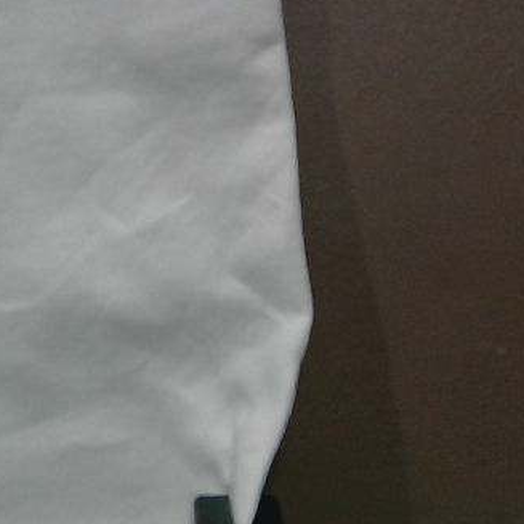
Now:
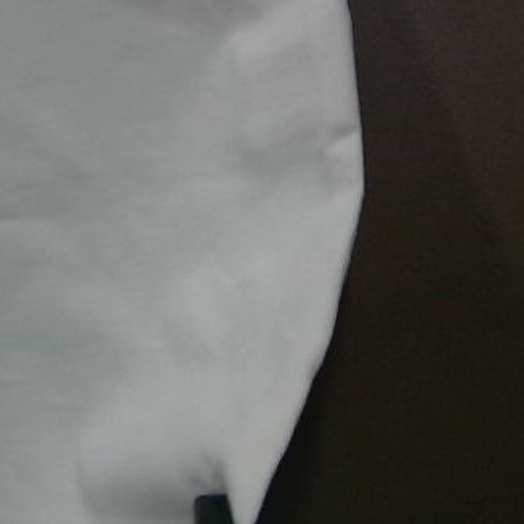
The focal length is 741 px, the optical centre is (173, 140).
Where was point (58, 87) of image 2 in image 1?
out of view
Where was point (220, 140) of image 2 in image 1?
[86, 39]
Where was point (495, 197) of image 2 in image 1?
[439, 116]
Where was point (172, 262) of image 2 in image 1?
[21, 200]
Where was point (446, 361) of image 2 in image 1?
[371, 327]
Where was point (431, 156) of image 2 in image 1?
[359, 61]
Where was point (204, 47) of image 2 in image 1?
out of view
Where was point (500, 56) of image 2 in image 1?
out of view
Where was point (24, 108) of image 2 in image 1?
out of view
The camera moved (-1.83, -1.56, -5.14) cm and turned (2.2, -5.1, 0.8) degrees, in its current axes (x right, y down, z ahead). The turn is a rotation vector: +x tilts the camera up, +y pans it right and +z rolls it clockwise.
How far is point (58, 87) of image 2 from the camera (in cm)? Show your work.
In image 1: out of view, so can't triangulate
Depth ≈ 22.6 cm
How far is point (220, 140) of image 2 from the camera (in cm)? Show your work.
In image 1: (86, 39)
Lens distortion: small
Without the rotation = (86, 39) rotated by (-2.2, 5.1, -0.8) degrees = (151, 69)
Parallax in y = 69 − 140 = -71 px
Pixels from centre = 69 − 140 = -71 px
Depth = (focal length × move down − pixels from centre × move ahead) ÷ parallax = (741 × (-1.56) − (-71) × (-5.14)) ÷ (-71) = (-1155.96 − 364.94) ÷ (-71) = -1520.9 ÷ (-71) = 21.4 cm
